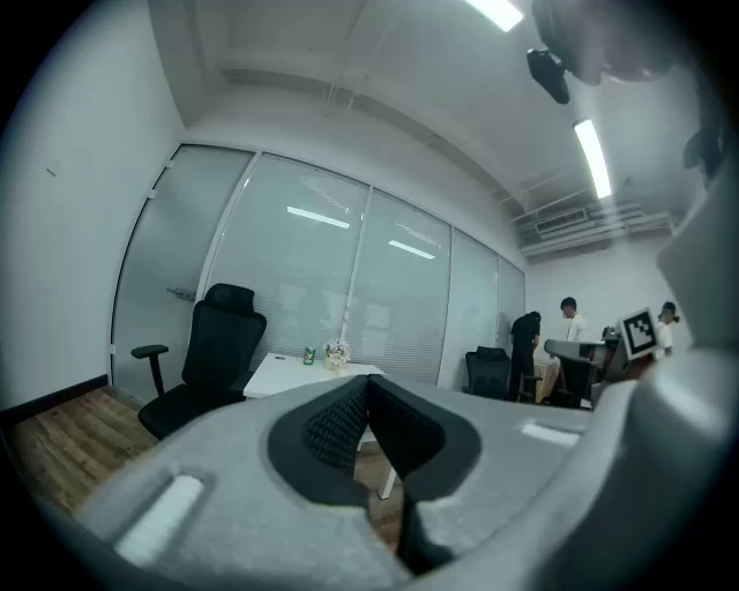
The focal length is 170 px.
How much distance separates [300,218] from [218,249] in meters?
0.680

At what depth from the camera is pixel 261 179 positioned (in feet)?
3.875

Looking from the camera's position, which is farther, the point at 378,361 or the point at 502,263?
the point at 502,263

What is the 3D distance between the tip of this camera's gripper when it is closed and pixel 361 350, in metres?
1.359

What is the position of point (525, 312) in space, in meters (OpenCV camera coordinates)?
(3.059, 0.384, 2.743)

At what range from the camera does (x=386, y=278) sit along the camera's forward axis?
154.8 cm

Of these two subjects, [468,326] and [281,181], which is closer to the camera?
[281,181]

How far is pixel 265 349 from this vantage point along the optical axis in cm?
111.7

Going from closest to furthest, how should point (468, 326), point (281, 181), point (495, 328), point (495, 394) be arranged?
point (281, 181)
point (495, 394)
point (468, 326)
point (495, 328)

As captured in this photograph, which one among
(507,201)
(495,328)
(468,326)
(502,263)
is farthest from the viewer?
(507,201)

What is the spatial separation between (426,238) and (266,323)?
1.703 m

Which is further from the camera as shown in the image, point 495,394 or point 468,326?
point 468,326

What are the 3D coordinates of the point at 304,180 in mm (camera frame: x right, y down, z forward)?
(-582, -993, 1330)

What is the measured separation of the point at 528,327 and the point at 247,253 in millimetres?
3438

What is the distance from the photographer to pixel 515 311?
2.535 meters

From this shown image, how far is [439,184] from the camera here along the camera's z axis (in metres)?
2.010

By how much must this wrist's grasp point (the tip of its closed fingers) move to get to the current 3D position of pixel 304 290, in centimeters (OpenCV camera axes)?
(-50.7, -7.2, 115.9)

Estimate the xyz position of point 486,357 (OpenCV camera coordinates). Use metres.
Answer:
(1.298, 0.722, 1.667)

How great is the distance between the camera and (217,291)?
36.02 inches

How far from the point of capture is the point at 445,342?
1762mm

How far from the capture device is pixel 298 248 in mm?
1276

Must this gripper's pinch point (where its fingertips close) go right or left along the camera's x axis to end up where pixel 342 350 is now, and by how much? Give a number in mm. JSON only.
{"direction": "left", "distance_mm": 181}

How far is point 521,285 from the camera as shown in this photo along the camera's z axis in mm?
2724

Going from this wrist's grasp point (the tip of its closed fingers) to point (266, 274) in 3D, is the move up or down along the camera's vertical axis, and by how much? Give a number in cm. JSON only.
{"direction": "up", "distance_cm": 19.1}

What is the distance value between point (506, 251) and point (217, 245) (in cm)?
387.8

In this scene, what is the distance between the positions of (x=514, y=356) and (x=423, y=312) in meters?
1.769

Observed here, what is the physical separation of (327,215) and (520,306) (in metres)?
3.502
